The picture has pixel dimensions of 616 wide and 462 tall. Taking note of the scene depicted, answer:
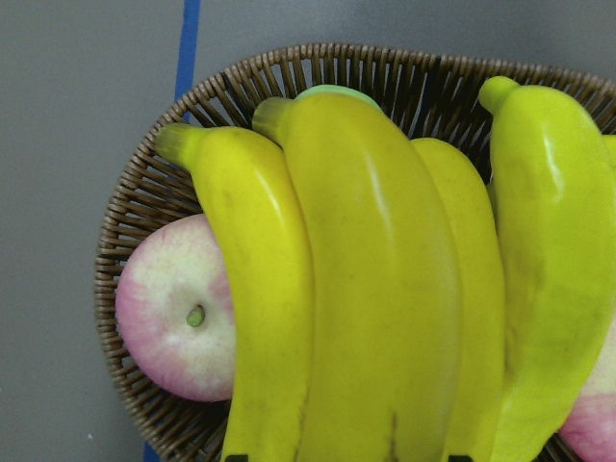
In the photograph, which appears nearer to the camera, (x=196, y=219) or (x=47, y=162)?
(x=196, y=219)

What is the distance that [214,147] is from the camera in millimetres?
160

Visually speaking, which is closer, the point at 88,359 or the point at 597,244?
the point at 597,244

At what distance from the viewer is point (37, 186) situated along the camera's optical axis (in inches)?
10.61

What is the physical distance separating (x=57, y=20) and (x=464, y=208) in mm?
265

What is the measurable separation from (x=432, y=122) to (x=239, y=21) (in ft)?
0.419

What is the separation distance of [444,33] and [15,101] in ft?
0.848

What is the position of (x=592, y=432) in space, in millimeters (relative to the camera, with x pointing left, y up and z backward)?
(-106, -76, -165)

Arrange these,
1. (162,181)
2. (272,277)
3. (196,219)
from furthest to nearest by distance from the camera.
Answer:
(162,181) > (196,219) > (272,277)

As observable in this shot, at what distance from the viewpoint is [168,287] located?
0.181 meters

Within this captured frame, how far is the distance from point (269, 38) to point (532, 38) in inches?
5.82

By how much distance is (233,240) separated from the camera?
0.150 meters

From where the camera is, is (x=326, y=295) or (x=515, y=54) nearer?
(x=326, y=295)

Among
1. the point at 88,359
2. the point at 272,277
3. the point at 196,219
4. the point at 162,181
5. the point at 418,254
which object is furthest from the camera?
the point at 88,359

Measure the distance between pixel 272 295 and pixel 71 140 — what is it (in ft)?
0.646

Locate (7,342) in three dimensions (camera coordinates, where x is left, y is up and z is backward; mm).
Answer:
(185, -69, -271)

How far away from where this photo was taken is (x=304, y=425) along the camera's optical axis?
5.42 inches

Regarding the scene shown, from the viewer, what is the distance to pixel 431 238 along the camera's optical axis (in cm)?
12.3

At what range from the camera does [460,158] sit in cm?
17.1

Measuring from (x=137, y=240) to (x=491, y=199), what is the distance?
173 mm

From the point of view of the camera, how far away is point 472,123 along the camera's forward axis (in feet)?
0.733

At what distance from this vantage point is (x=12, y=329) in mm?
271

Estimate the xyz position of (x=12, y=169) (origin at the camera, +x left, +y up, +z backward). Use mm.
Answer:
(181, 36, -271)
